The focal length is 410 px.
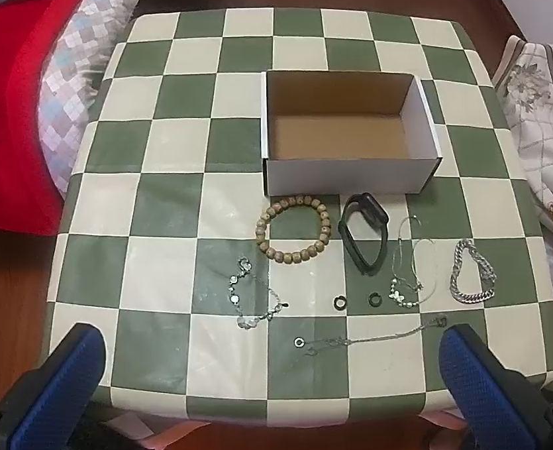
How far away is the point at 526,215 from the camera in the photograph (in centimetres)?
43.5

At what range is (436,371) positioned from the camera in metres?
0.361

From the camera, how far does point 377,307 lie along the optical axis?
0.390 m

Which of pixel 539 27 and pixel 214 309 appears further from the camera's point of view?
pixel 539 27

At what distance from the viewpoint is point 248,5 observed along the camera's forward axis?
4.174 feet

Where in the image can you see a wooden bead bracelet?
(291, 230)

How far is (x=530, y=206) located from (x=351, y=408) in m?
0.328

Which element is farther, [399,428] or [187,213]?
[399,428]

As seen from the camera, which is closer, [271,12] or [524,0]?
[271,12]

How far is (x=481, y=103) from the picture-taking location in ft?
1.667

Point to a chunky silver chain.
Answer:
(473,271)

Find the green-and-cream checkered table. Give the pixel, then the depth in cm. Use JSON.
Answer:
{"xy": [168, 221], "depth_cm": 42.7}

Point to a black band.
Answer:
(363, 232)

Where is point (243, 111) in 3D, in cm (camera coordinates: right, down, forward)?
(-4.1, -14.2, 49.2)

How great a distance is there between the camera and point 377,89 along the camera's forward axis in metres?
0.453

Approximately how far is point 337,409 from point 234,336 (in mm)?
121

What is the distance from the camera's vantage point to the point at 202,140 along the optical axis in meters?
0.473

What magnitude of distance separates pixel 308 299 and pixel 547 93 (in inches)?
33.17

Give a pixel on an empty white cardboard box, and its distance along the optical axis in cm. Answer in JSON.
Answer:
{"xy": [349, 128], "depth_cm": 48.1}

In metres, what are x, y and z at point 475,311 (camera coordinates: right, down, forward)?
(0.210, 0.093, 0.387)

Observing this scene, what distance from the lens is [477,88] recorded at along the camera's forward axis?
1.707 ft

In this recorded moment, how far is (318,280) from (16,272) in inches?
32.22
